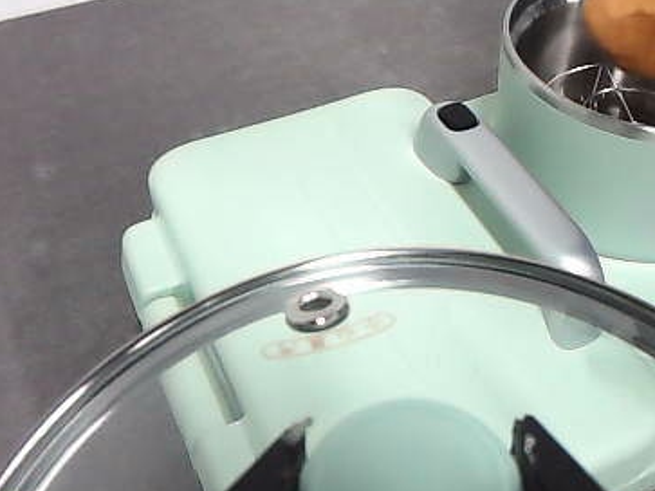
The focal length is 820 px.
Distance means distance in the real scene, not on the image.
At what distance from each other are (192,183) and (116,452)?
0.864 ft

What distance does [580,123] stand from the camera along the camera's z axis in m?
0.37

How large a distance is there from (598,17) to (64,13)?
0.46 meters

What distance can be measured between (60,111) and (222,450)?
47.9 cm

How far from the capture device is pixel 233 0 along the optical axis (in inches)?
27.80

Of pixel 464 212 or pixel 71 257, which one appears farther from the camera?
pixel 71 257

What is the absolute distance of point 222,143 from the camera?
1.459 ft

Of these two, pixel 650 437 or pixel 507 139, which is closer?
pixel 650 437

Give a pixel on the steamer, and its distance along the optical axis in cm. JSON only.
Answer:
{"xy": [654, 163], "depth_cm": 36.3}

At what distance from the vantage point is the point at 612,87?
45.4 centimetres

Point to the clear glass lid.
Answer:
[163,417]

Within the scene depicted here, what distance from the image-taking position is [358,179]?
0.42 meters

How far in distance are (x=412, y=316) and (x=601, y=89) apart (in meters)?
0.31

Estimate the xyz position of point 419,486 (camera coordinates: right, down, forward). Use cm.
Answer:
(1.2, 3.0, 10.2)

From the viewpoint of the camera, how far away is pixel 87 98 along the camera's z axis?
620 millimetres

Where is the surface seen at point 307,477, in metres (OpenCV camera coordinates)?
(-0.002, 0.029, 0.102)

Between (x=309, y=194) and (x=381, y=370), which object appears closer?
(x=381, y=370)

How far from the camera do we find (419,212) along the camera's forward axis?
0.40 meters

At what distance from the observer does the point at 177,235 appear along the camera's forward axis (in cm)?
40.4
